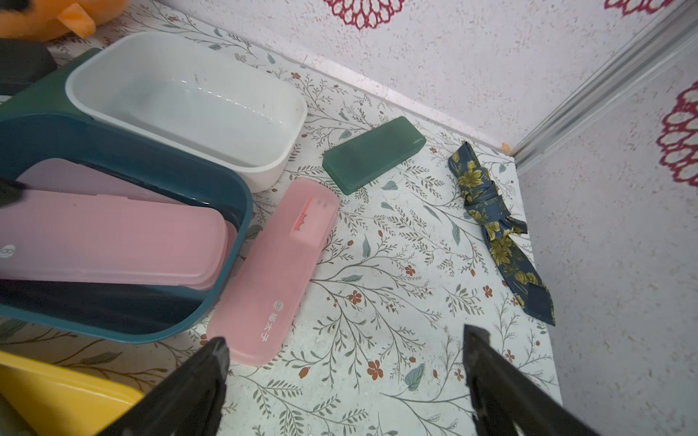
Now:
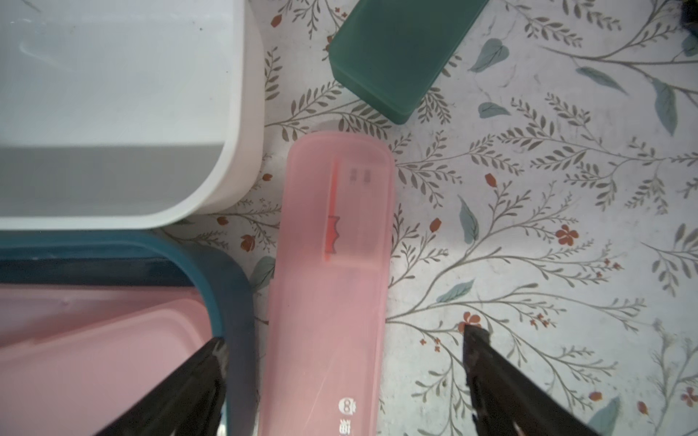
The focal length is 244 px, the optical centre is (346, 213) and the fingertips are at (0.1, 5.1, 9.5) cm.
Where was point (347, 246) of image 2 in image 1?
[305, 230]
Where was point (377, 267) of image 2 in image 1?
[316, 247]
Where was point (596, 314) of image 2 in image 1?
[418, 314]
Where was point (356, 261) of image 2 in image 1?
[307, 239]
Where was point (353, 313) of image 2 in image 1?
[296, 266]
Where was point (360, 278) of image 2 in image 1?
[305, 250]
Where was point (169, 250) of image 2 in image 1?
[240, 180]
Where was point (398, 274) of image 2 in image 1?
[325, 259]
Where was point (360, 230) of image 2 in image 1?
[314, 225]
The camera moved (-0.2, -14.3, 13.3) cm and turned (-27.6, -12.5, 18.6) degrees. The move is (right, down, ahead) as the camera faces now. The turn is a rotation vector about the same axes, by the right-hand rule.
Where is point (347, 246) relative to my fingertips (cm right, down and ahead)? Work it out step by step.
In image 1: (305, 230)
Lens distortion: small
Corrected for the turn = (305, 230) rotated by (27.6, 12.5, -18.6) degrees = (345, 113)
Shift in y = 113 - 246 = -133 px
Pixels from centre = 113 - 213 = -100 px
Depth = (focal length × move down - pixels from centre × move ahead) / shift = (244 × (-14.3) - (-100) × 13.3) / (-133) = (-3489.2 - (-1330)) / (-133) = -2159.2 / (-133) = 16.2 cm
Right of the camera = (x - centre x) × depth / focal length = (347 - 346) × 16.2 / 244 = 0.1 cm
Down from the camera = (y - centre y) × depth / focal length = (246 - 213) × 16.2 / 244 = 2.2 cm
From the fingertips = (right, down, depth) - fingertips = (0.1, 2.2, 16.2) - (0.1, 5.1, 9.5) = (0.0, -2.9, 6.7) cm
Between the fingers? no
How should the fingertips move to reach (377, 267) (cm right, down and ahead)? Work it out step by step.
In image 1: (316, 247)
Lens distortion: small
Corrected for the turn = (316, 247) rotated by (27.6, 12.5, -18.6) degrees = (362, 127)
Shift in y = 127 - 267 = -140 px
Pixels from centre = 127 - 213 = -86 px
Depth = (focal length × move down - pixels from centre × move ahead) / shift = (244 × (-14.3) - (-86) × 13.3) / (-140) = (-3489.2 - (-1143.8)) / (-140) = -2345.4 / (-140) = 16.8 cm
Right of the camera ≈ 2.1 cm
Down from the camera ≈ 3.5 cm
From the fingertips = (right, down, depth) - fingertips = (2.1, 3.5, 16.8) - (0.1, 5.1, 9.5) = (2.0, -1.6, 7.3) cm
Between the fingers? no
